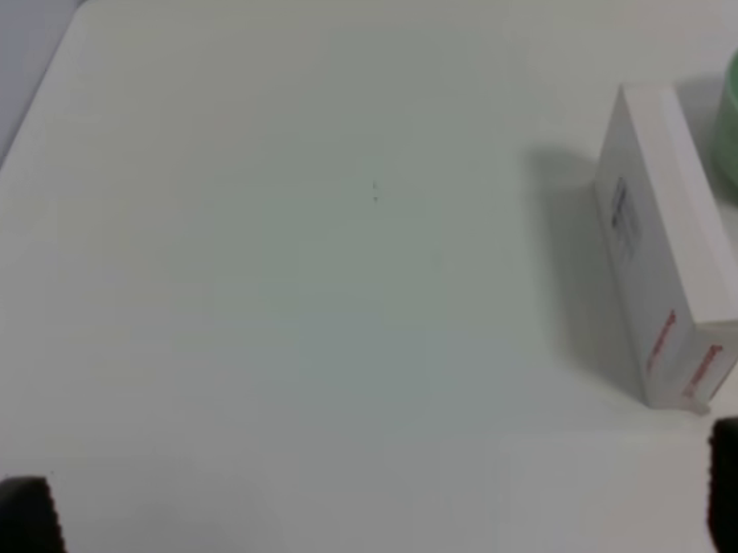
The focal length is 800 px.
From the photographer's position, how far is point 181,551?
34.4 centimetres

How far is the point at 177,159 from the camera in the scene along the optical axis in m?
0.498

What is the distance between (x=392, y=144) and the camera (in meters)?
0.511

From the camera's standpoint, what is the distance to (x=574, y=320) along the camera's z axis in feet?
1.377

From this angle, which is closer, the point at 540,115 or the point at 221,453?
the point at 221,453

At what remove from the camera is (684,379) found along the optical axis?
36.2cm

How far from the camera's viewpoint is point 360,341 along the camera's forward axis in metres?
0.413

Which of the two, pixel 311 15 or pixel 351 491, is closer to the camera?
pixel 351 491

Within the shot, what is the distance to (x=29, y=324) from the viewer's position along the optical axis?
423mm

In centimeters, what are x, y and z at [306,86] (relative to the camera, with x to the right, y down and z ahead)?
(-4.3, -13.0, 55.0)

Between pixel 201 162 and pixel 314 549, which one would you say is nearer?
pixel 314 549

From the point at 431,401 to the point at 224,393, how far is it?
0.101 m

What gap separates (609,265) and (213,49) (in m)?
0.319

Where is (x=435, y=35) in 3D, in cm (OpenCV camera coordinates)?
(4.9, -17.8, 59.1)

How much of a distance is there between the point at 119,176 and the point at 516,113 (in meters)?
0.256

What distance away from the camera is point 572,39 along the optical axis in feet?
1.919

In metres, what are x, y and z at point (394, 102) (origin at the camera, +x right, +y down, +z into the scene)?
(0.017, -0.117, 0.540)

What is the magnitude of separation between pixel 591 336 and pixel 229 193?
224 mm

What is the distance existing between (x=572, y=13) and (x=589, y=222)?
0.218m

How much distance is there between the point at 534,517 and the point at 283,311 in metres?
0.163

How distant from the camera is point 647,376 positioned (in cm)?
38.5
